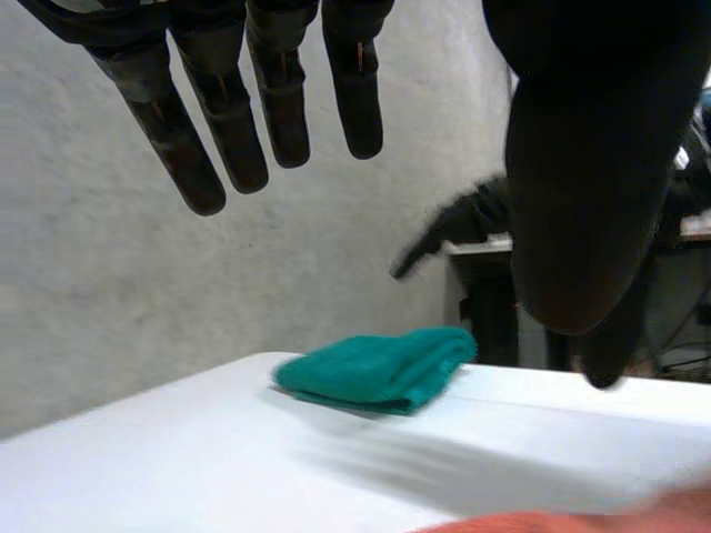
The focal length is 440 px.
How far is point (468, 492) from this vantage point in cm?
31.2

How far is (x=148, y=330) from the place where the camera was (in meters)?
0.66

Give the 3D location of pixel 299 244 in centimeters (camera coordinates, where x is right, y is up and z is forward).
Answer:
(-12.6, 5.6, 95.8)

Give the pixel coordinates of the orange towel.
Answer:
[554, 522]

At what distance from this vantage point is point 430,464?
35.5cm

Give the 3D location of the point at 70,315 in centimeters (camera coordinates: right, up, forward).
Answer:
(-37.9, -6.1, 57.3)

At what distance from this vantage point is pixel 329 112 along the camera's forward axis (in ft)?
3.49

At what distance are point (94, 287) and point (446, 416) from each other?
49.6 centimetres

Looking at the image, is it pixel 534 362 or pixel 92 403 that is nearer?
pixel 92 403

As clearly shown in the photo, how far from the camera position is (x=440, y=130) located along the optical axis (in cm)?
163.2

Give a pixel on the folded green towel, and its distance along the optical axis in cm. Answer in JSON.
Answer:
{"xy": [379, 372], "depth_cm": 45.1}

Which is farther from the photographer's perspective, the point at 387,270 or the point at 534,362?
the point at 534,362

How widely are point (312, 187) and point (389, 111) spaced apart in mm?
467

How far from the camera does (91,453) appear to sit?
1.442ft

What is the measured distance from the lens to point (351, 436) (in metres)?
0.42

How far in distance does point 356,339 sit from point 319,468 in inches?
11.05

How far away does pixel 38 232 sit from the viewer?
54.6cm

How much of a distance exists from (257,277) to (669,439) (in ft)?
2.24

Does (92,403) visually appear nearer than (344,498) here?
No
